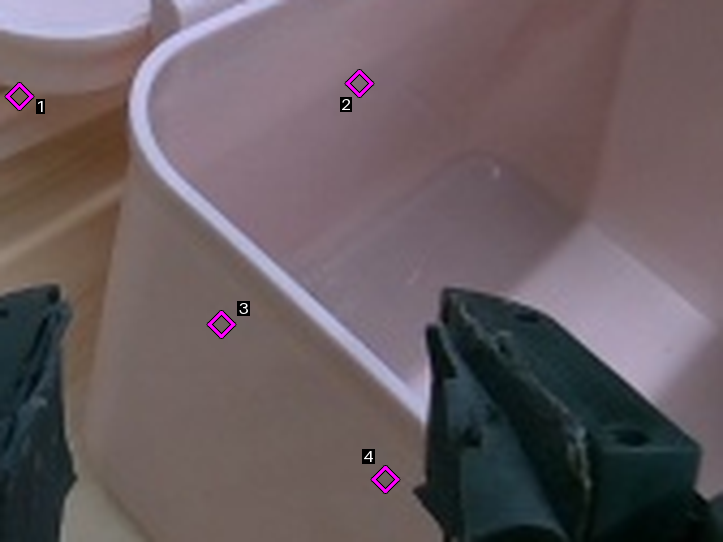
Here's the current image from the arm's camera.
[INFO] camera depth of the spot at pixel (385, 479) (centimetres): 15.1
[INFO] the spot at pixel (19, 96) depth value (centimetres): 27.1
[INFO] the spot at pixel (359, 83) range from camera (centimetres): 24.4
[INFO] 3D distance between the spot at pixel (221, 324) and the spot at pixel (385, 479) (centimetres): 3.7
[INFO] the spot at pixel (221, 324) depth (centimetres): 15.8
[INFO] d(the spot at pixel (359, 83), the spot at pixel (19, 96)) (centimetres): 10.5
